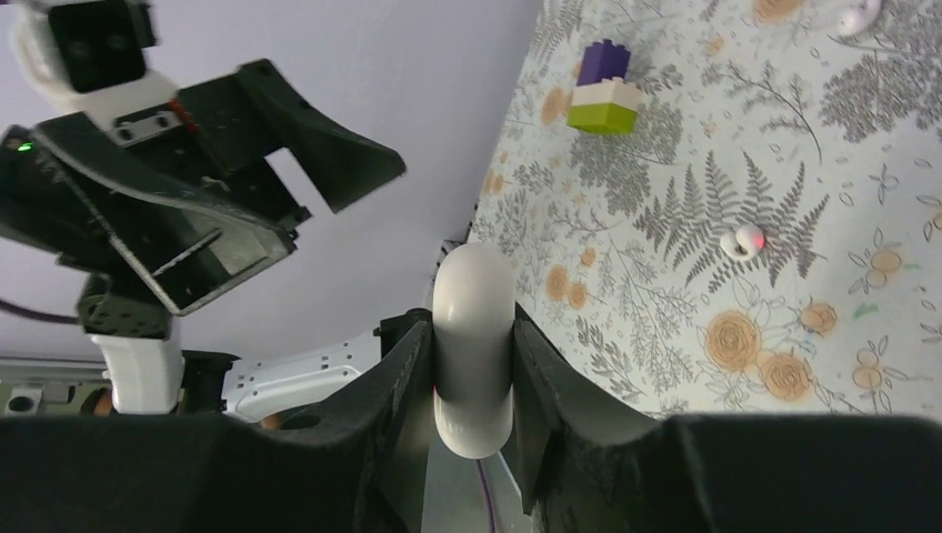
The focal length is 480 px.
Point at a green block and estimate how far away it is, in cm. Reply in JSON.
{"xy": [607, 119], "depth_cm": 42.6}
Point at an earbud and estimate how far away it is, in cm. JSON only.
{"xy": [740, 243], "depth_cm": 31.0}
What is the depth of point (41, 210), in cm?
26.4
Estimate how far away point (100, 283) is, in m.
0.321
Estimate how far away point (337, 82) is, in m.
0.683
